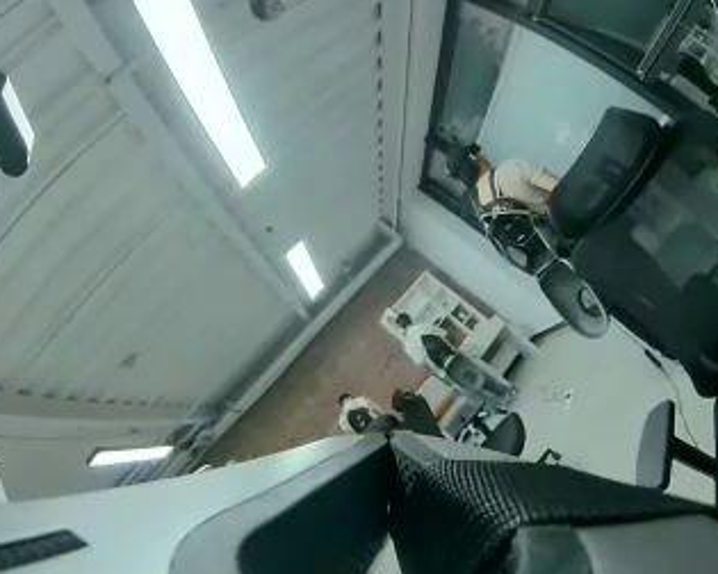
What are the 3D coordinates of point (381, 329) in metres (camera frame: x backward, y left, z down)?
(-4.904, -0.323, 0.608)

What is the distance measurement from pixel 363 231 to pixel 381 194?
1.952 feet

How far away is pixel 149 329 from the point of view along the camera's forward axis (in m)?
2.662

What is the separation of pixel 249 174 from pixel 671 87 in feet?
9.032

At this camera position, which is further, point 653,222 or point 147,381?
point 147,381

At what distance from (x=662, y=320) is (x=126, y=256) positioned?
2.619m

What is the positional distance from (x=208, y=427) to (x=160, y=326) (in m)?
2.231

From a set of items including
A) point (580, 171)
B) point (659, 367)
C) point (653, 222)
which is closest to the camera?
point (653, 222)

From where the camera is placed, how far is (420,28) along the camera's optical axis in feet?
7.093

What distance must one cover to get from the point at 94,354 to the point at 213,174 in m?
1.655

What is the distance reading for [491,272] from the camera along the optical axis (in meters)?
4.167

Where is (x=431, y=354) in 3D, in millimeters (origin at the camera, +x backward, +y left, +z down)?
(-3377, -727, 683)

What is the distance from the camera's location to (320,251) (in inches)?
163.41

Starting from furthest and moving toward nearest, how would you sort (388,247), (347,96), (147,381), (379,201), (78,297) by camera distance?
(388,247) → (379,201) → (147,381) → (347,96) → (78,297)

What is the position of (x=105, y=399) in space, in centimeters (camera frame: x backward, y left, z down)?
(-272.1, 230.2, 104.2)

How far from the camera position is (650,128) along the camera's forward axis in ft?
1.784

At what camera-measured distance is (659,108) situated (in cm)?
152.6

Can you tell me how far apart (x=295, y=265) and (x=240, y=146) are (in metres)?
1.545

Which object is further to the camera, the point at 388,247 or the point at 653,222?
the point at 388,247

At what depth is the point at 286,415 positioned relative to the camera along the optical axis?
463.3 cm

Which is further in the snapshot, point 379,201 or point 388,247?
point 388,247

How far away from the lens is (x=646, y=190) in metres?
0.650

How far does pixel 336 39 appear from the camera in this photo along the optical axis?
2065mm
